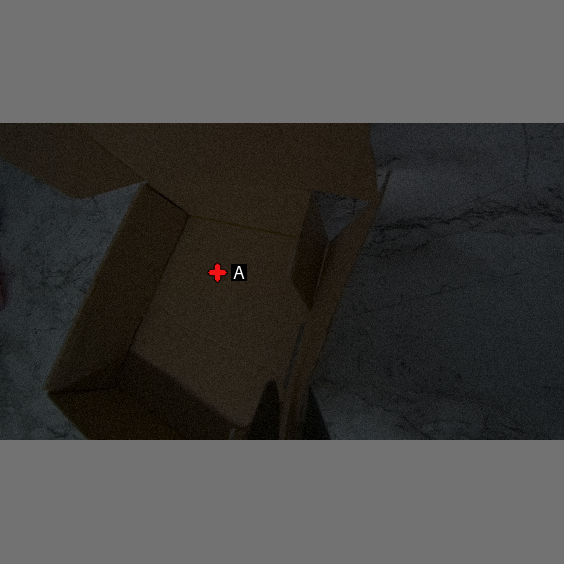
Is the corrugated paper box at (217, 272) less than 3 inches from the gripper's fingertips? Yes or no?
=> no
